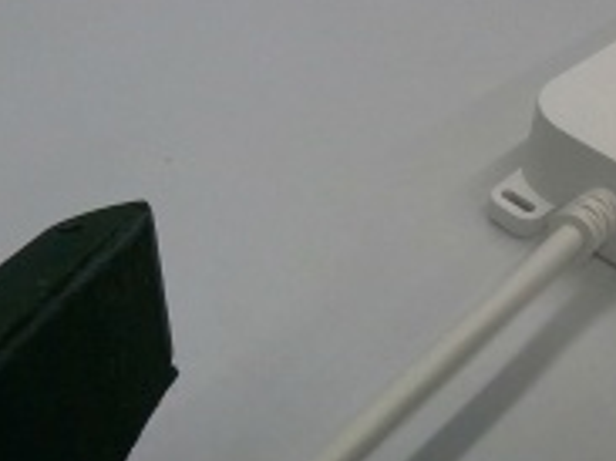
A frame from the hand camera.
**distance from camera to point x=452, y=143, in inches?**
About 9.1 inches

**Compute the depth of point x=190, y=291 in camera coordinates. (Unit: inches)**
About 7.7 inches

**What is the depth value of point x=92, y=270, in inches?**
About 3.3 inches

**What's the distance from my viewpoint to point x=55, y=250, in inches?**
About 3.5 inches

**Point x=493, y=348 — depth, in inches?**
About 6.8 inches

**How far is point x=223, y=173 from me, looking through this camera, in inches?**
About 9.1 inches

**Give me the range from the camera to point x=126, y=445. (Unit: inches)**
About 3.5 inches

